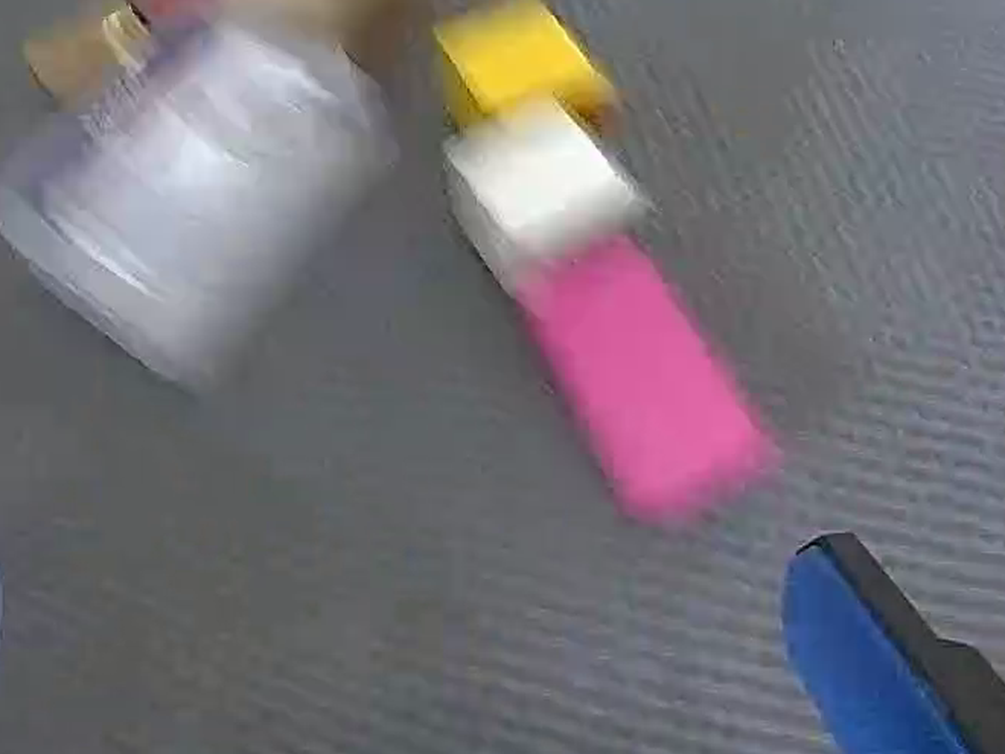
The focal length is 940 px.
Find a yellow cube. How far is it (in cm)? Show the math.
Position in the image: (518, 57)
Edges: (442, 63), (593, 59)
Size in the image = √((593 - 442)² + (63 - 59)²) = 151 px
Actual size ≈ 3.7 cm
Depth = focal length × actual size / size in the image = 940 × 3.7 / 151 = 23.0 cm
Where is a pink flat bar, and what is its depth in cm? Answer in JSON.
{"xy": [647, 387], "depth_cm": 18.3}
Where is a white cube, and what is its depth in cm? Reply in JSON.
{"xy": [541, 186], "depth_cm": 19.8}
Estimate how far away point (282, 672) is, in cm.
18.0
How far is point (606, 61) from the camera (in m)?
0.251
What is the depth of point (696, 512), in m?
0.184
